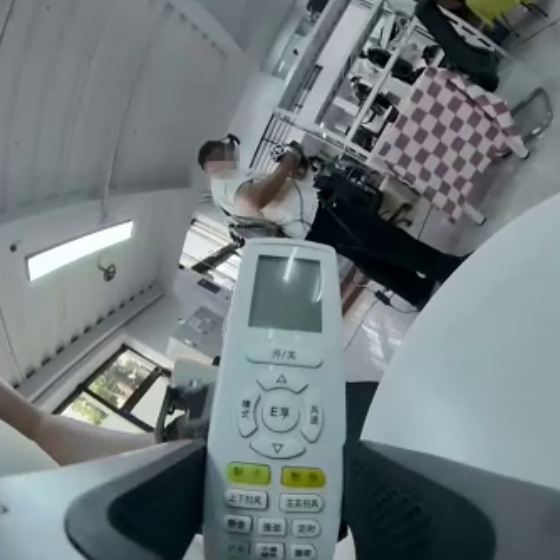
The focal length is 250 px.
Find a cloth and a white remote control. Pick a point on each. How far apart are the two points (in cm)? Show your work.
Cloth: at (451, 128), depth ≈ 104.5 cm
White remote control: at (275, 438), depth ≈ 8.8 cm
Gap across the image ≈ 144.6 cm
Depth gap = 104.5 - 8.8 = 95.7 cm
Straight-line distance = √(gap across the image² + depth gap²) = √(144.6² + 95.7²) = 173.4 cm
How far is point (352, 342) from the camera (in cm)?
244.2
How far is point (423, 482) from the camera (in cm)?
5.6
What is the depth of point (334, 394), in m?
0.10
